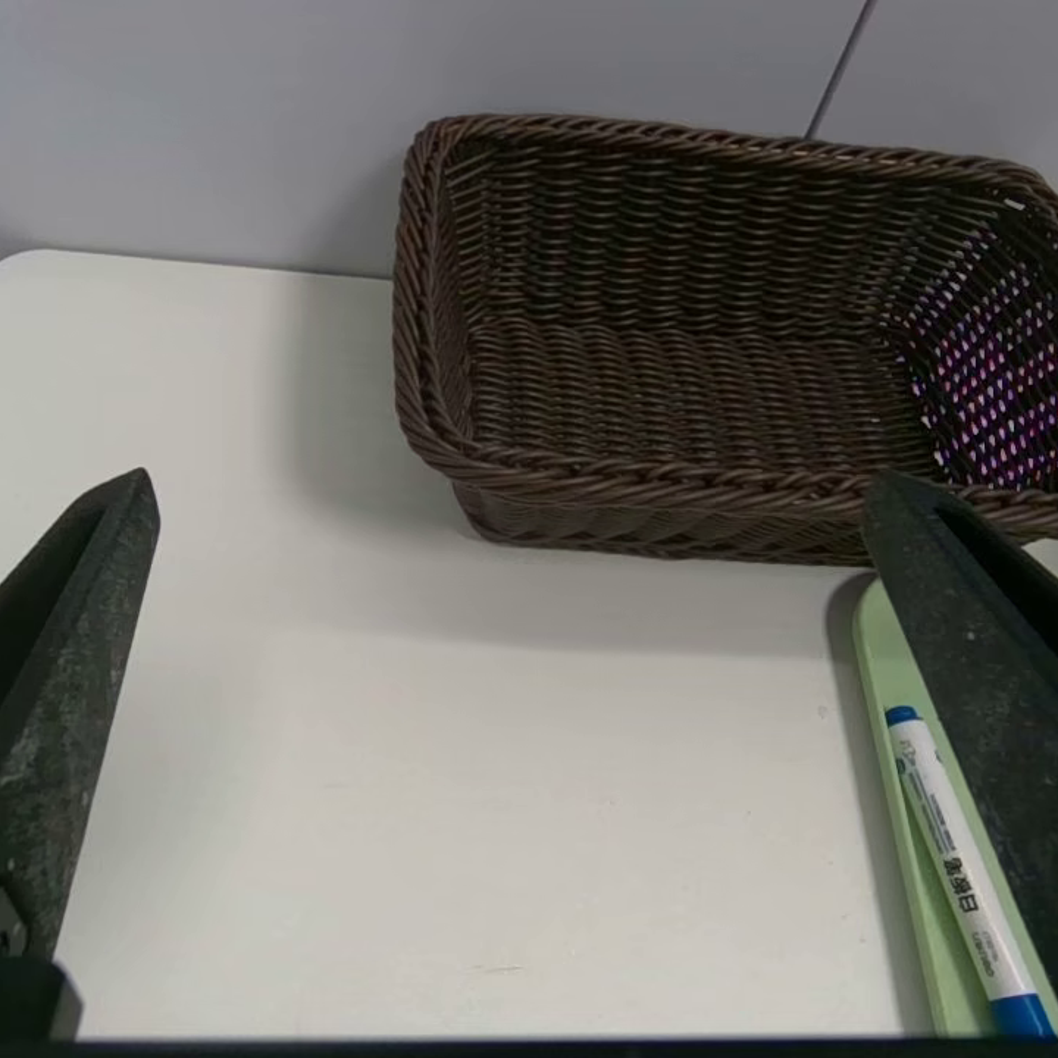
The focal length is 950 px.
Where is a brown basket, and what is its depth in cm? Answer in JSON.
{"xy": [723, 321], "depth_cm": 49.0}
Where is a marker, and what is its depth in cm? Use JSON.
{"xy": [1011, 994], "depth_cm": 32.1}
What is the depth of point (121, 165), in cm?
46.6
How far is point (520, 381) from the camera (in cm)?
46.4
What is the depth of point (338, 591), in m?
0.406
